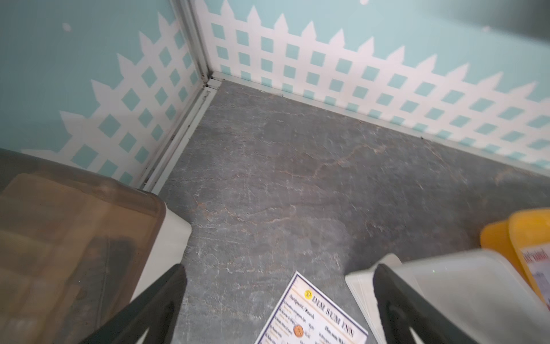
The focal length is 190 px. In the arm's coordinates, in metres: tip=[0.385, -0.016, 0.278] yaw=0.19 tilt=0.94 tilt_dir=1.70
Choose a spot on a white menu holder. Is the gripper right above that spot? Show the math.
White menu holder: at (461, 292)
Going straight down, the gripper lands at: (263, 273)
Error right in the picture ≈ 0.192 m
Error up in the picture ≈ -0.015 m
Picture right, in the arm's axes = (cos(yaw), sin(yaw)) = (cos(0.19), sin(0.19)) = (0.982, 0.189)
Picture up, in the arm's axes = (-sin(yaw), cos(yaw)) = (-0.189, 0.982)
Move = error right × picture right + error up × picture up = 0.192 × (0.982, 0.189) + (-0.015) × (-0.189, 0.982) = (0.191, 0.022) m
Goal = tip + move = (0.385, -0.016) + (0.191, 0.022) = (0.576, 0.006) m
Distance to move = √(0.191² + 0.022²) = 0.192 m
Lined up (within 0.02 m)? 0.192 ≥ 0.02, so no
